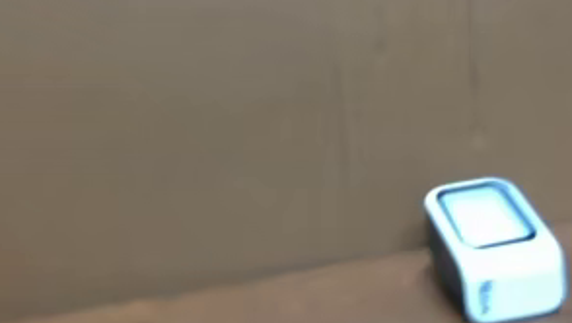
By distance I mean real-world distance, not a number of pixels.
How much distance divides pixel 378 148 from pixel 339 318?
188mm

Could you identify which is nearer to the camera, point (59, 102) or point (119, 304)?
point (59, 102)

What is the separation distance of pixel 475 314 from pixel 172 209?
0.32 metres

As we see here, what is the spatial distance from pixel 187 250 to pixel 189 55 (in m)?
0.21

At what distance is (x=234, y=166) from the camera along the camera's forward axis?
0.67 m

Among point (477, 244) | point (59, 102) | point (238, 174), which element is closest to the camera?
point (477, 244)

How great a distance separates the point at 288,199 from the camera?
68.8cm

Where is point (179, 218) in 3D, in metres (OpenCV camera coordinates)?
(-0.115, 0.062, 0.677)

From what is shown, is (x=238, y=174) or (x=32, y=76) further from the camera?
(x=238, y=174)

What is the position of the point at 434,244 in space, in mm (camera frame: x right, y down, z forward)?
(144, 81, 625)

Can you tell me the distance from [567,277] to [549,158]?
147 millimetres

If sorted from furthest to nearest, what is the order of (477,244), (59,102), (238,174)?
(238,174) → (59,102) → (477,244)

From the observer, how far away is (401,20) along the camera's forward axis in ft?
2.13

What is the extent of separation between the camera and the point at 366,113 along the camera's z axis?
67.4cm

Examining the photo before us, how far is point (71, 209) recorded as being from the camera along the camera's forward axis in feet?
2.15

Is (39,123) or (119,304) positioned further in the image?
(119,304)

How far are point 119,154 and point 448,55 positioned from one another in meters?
0.36

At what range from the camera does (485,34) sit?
26.31 inches

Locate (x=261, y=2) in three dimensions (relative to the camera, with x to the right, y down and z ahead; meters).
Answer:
(-0.025, -0.156, 0.624)

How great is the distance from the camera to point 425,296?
24.58 inches

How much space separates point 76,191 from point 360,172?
0.30 metres

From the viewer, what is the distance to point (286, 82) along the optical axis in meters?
0.65

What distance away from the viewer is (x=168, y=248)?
26.93 inches
